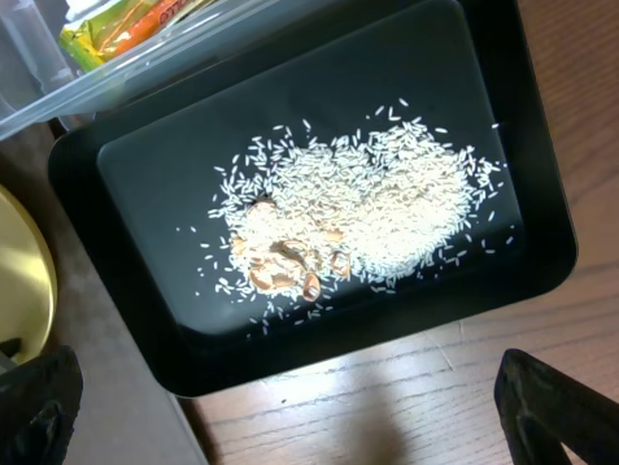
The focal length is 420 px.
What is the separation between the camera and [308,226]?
0.28 m

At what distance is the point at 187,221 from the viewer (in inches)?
11.16

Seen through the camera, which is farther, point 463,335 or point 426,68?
point 463,335

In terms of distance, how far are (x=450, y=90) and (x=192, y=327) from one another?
0.24 metres

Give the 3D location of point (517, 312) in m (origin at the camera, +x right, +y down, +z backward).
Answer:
(0.141, 0.055, -0.296)

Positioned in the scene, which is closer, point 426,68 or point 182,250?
point 426,68

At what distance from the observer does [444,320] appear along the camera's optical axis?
272mm

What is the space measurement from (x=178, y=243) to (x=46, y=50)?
148 millimetres

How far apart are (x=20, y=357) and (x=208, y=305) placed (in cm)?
15.4

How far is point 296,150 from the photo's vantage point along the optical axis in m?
0.27

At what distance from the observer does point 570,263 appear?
0.24 metres

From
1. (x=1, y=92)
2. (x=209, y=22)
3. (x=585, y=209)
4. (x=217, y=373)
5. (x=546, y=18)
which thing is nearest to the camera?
(x=209, y=22)

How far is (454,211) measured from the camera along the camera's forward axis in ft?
0.90

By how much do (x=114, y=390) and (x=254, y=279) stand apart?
15.3cm

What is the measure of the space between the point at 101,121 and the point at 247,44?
0.10 m

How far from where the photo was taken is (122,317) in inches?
10.32

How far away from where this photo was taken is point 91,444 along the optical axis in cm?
34.1

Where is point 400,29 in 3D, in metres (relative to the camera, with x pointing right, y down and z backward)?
(0.052, -0.117, -0.245)

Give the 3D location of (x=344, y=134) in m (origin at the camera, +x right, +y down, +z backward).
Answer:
(0.021, -0.061, -0.263)

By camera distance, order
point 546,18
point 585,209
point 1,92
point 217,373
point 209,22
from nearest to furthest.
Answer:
point 209,22 < point 1,92 < point 546,18 < point 585,209 < point 217,373

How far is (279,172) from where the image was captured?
27.1 centimetres

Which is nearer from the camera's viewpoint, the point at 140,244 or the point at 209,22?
the point at 209,22
